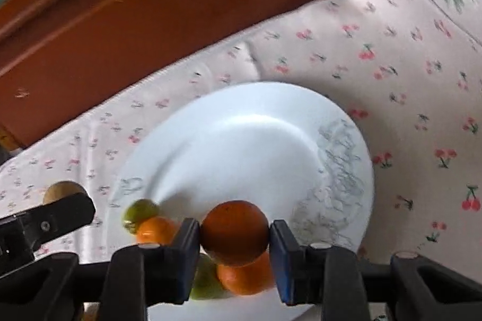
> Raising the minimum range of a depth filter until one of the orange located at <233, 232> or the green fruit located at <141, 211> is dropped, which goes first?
the orange
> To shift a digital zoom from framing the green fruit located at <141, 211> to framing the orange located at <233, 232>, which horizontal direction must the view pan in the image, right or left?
right
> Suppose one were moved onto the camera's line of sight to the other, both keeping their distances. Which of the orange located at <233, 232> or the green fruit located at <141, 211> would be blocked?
the green fruit
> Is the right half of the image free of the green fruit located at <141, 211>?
yes
